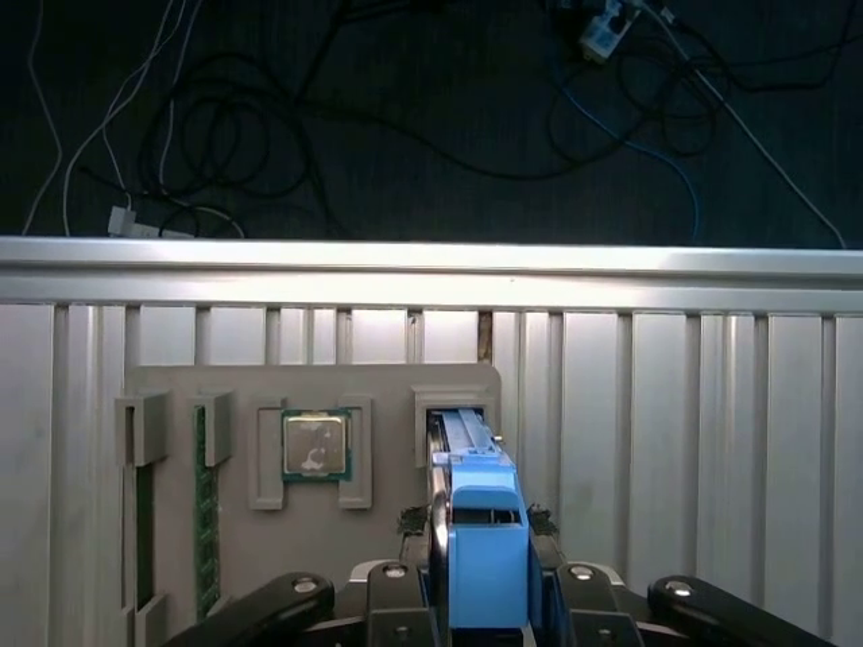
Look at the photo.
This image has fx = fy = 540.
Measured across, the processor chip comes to 34 mm.
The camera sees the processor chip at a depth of 279 mm.
